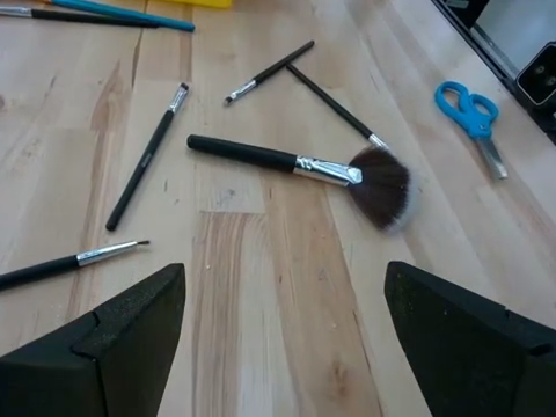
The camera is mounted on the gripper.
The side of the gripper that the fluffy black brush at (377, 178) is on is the right.
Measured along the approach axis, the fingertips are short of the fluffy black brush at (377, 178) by 5.4 inches.
